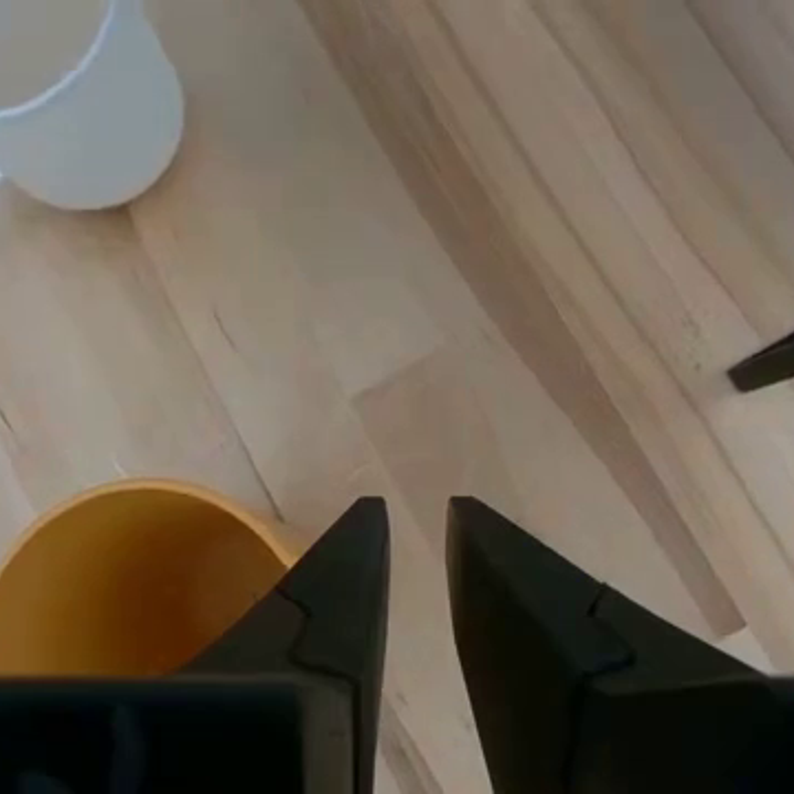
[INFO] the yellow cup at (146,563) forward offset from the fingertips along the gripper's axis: 115 mm
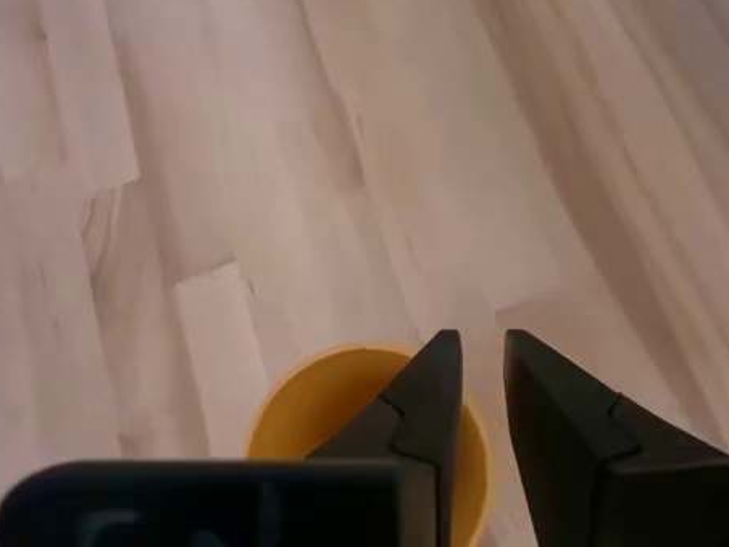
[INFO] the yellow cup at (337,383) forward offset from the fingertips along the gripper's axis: 87 mm
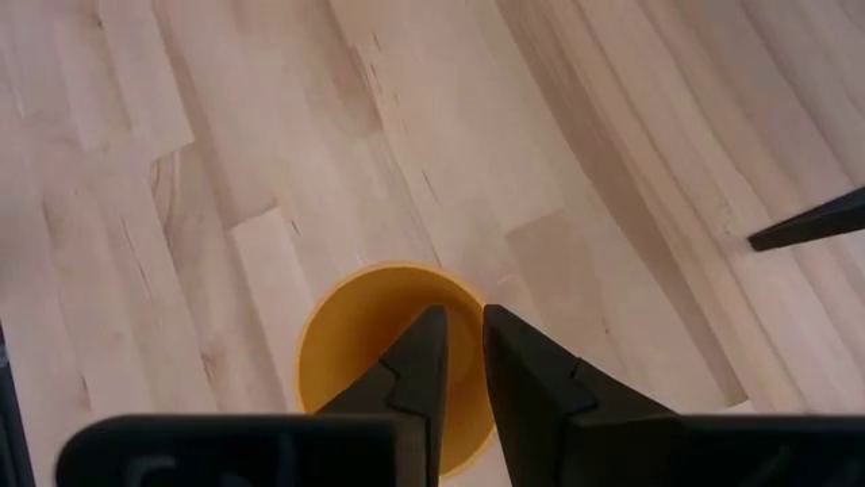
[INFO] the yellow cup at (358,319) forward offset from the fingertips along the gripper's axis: 89 mm
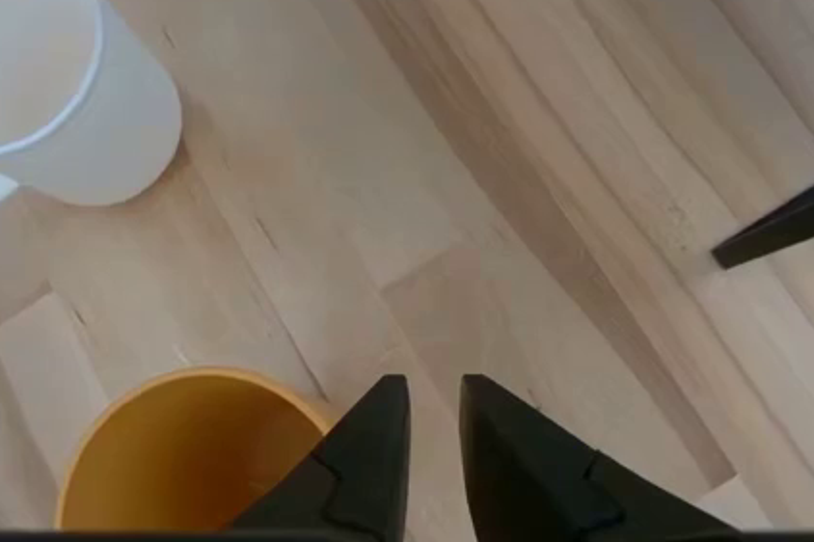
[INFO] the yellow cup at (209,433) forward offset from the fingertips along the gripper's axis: 112 mm
